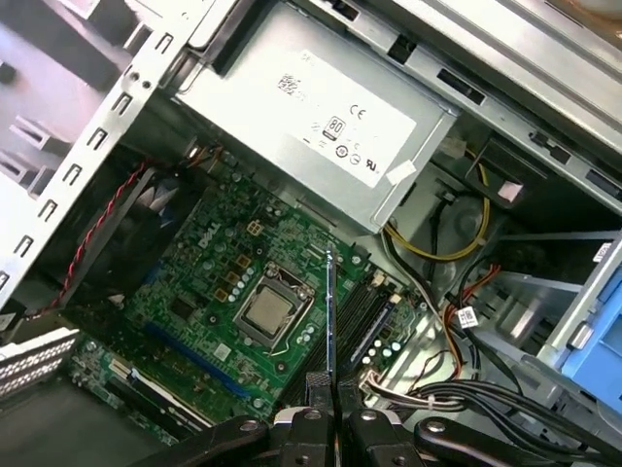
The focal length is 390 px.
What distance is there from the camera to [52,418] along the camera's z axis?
0.303 metres

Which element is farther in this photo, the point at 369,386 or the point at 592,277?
the point at 369,386

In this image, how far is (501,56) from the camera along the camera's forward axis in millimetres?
189

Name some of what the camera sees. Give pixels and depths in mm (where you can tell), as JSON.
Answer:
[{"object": "ram", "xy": [330, 311]}, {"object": "CPU socket", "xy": [267, 313], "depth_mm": 342}, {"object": "grey power supply", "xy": [321, 117], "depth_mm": 207}]

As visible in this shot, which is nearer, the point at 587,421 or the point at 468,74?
the point at 468,74

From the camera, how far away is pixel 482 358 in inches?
12.35

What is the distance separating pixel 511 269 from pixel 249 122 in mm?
221

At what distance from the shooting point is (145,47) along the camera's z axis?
0.197 meters

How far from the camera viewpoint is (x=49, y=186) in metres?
0.195

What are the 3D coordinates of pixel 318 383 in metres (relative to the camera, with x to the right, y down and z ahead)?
(0.003, 0.054, 0.143)

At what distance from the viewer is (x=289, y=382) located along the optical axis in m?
0.342

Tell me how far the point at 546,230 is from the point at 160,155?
0.979ft

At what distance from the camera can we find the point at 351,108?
20.7 cm

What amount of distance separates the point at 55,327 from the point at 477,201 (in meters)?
0.366

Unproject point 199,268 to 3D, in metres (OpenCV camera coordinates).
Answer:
(-0.099, 0.028, 0.350)

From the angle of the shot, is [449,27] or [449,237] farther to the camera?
[449,237]

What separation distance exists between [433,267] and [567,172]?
16.6cm

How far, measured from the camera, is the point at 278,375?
1.135 ft
